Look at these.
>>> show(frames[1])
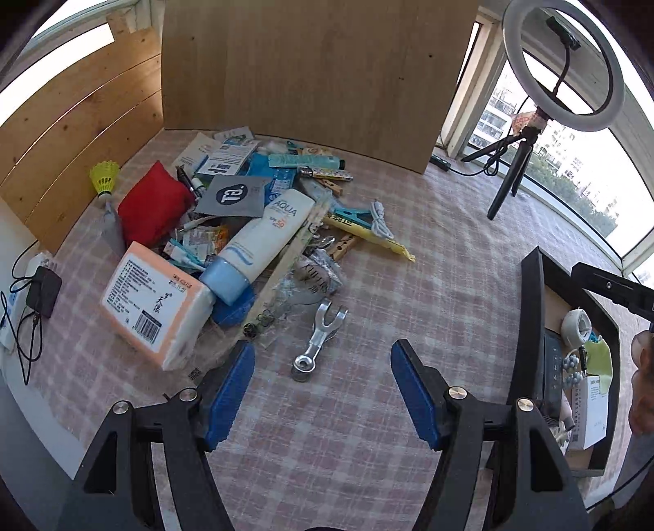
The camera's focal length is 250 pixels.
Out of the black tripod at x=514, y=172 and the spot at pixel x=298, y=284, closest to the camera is the spot at pixel x=298, y=284.
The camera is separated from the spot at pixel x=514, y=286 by 297 mm.
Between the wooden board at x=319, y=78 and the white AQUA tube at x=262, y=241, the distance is 291 mm.
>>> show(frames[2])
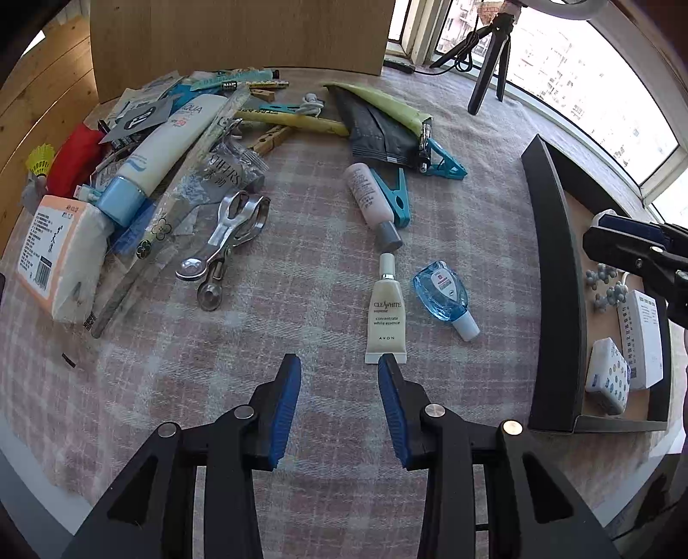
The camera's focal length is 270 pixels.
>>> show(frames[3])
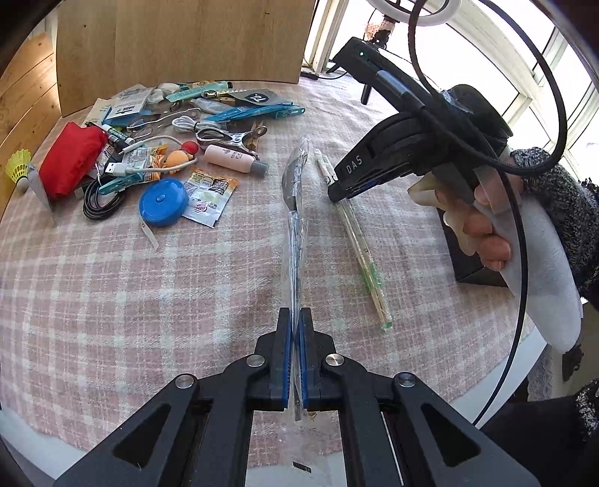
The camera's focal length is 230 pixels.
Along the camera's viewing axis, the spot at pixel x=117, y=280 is 155 mm out.
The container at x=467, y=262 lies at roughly 217 mm from the camera.
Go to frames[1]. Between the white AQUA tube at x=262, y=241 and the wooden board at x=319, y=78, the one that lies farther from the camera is the wooden board.
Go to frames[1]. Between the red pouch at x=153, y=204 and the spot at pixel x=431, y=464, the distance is 421 mm.
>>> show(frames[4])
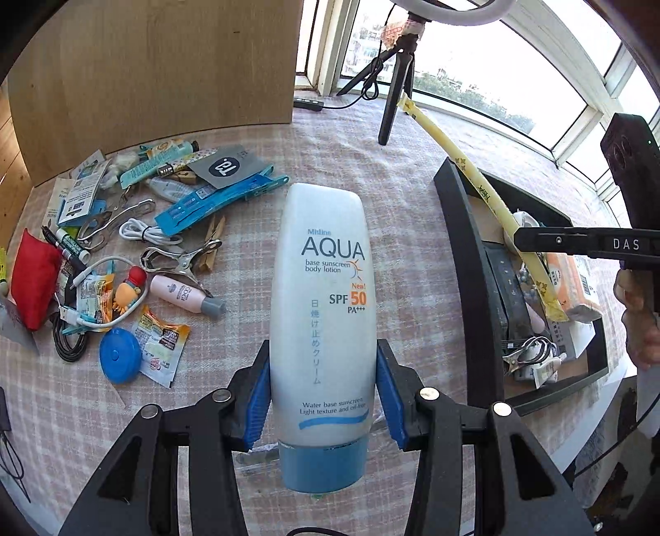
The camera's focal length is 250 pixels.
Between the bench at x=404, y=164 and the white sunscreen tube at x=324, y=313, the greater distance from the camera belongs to the bench.
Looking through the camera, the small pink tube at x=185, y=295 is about 187 mm away.
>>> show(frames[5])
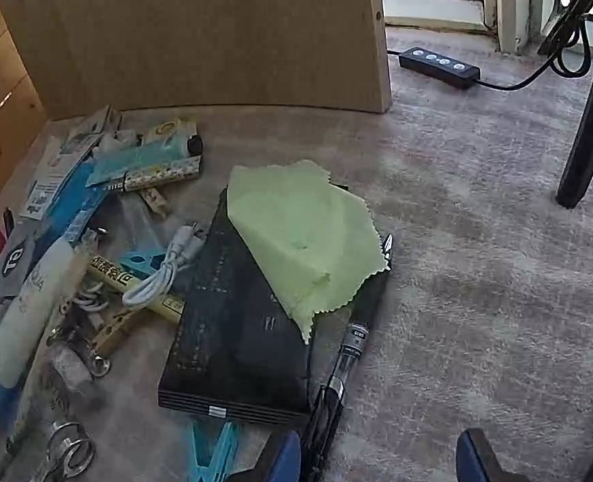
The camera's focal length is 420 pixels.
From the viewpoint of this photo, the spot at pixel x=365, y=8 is 238 mm away.
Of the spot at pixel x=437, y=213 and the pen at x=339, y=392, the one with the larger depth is the spot at pixel x=437, y=213.
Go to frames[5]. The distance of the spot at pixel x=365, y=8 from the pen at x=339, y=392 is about 229 mm.
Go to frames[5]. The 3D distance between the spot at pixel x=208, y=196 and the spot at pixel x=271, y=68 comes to 112 mm.
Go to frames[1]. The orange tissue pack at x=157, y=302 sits 184 mm from the camera.
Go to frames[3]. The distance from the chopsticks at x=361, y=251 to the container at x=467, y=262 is 142 mm.
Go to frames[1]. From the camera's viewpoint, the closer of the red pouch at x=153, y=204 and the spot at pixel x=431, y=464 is the spot at pixel x=431, y=464.
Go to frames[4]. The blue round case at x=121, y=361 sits 156 mm from the camera.
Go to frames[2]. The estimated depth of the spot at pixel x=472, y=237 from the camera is 191 mm.
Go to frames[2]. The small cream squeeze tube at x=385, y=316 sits 156 mm from the camera.
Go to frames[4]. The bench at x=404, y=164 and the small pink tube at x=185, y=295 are 324 mm apart.
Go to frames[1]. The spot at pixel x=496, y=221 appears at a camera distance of 360 mm.
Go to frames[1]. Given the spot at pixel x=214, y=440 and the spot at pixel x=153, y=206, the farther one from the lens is the spot at pixel x=153, y=206.
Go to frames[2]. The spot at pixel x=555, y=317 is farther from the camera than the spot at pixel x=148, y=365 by 21 mm.
